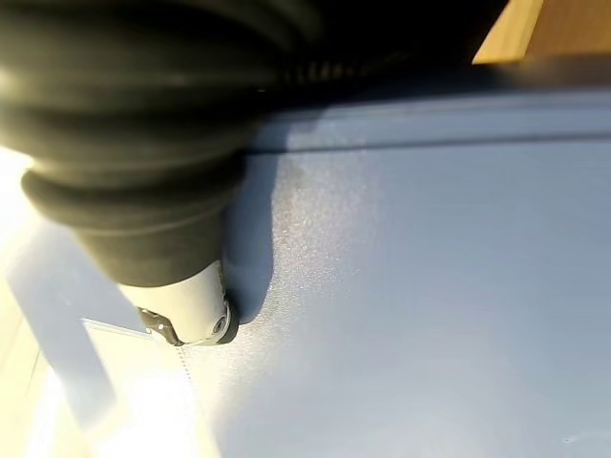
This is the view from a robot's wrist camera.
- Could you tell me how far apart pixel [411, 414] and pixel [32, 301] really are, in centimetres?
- ~16.5 cm.
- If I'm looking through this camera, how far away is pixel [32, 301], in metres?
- ~0.138 m.
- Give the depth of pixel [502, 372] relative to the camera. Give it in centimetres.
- ~7.7 cm.
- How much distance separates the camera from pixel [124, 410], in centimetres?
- ~15.9 cm.
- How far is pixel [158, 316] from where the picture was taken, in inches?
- ~3.1 in.
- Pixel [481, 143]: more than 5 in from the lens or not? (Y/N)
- N.
